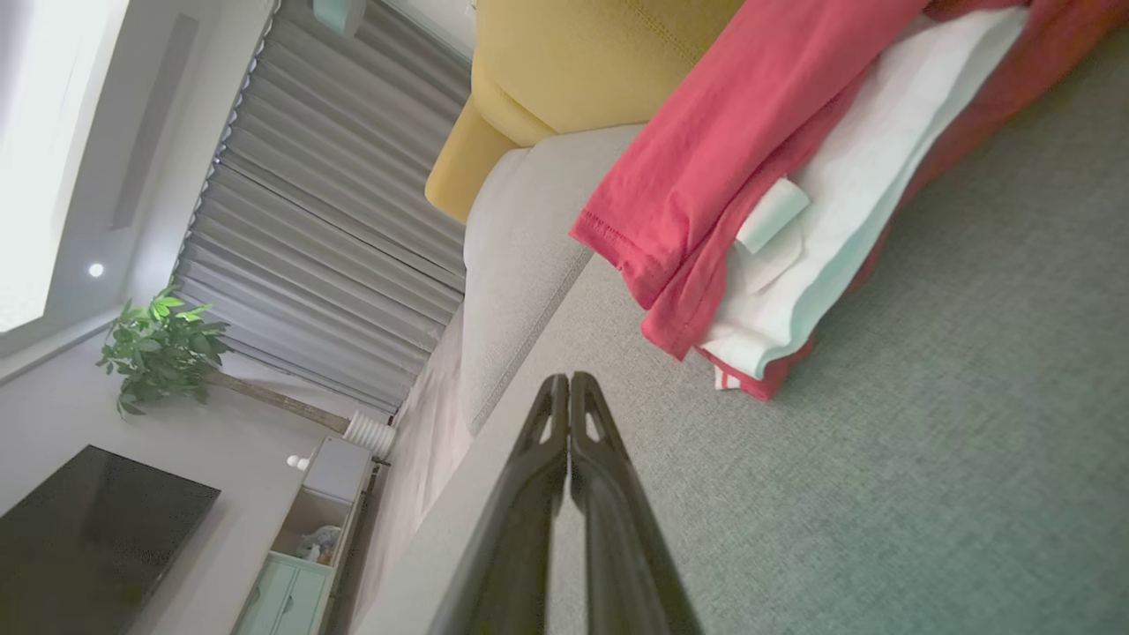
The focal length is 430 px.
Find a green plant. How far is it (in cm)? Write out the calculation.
Position in the image: (158, 344)
Opposite edges: (135, 414), (185, 305)
Size in the image = √((185 - 135)² + (414 - 305)²) = 120 px
Physical size ≈ 75.9 cm
Depth = focal length × physical size / size in the image = 430 × 75.9 / 120 = 272.0 cm
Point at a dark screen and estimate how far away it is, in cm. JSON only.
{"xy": [87, 527], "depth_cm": 191.1}
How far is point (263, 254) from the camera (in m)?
3.341
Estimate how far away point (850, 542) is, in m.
0.125
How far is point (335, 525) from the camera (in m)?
2.639
